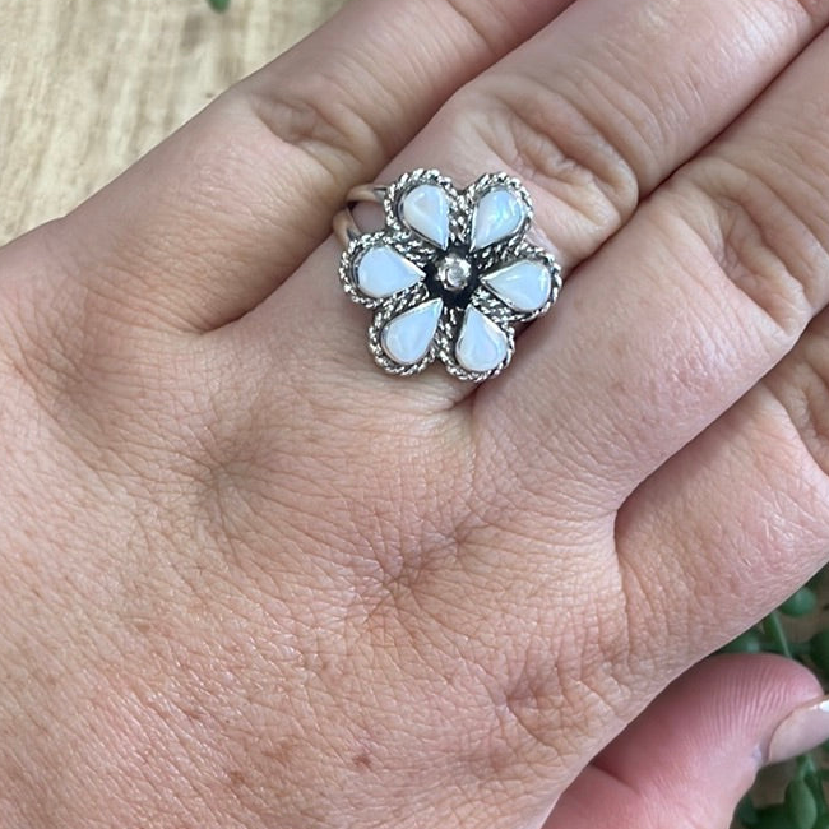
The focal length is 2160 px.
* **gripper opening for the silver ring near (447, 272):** 0.8 in
